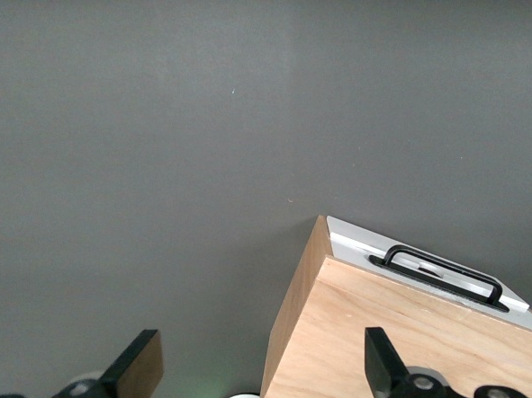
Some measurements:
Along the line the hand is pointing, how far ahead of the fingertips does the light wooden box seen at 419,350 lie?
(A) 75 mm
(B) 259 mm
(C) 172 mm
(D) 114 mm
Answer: (B)
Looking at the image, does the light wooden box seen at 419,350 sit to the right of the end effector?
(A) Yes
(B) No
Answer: (A)
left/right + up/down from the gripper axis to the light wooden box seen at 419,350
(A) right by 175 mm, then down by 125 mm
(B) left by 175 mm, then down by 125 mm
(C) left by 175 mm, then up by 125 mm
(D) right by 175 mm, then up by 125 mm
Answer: (A)
